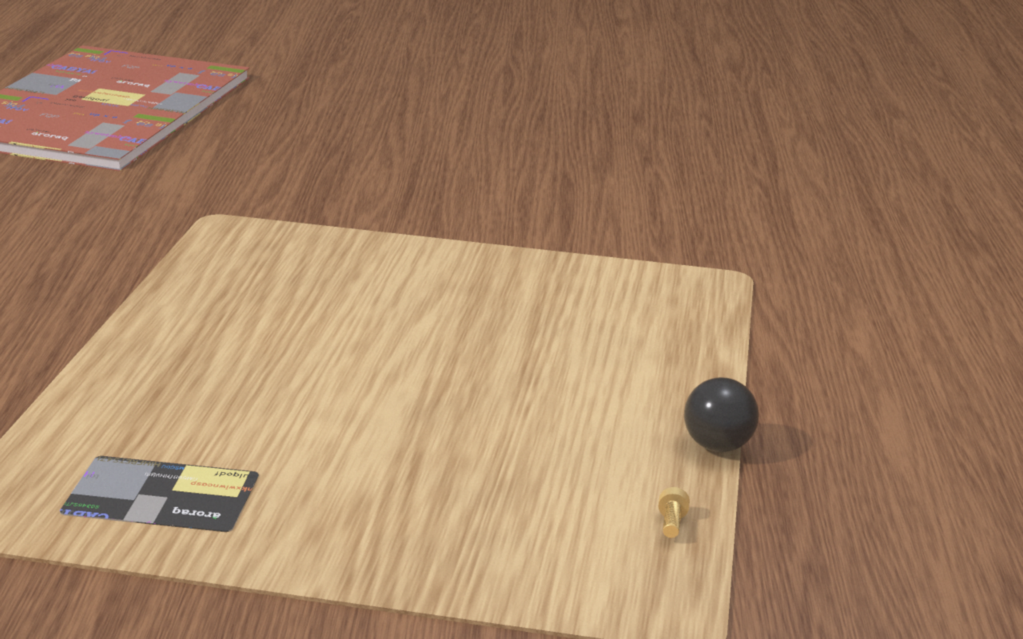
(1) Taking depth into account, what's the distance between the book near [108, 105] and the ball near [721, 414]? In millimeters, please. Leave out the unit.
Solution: 659
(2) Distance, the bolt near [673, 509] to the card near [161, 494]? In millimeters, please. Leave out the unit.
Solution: 254
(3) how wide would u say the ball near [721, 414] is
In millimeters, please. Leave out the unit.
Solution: 39
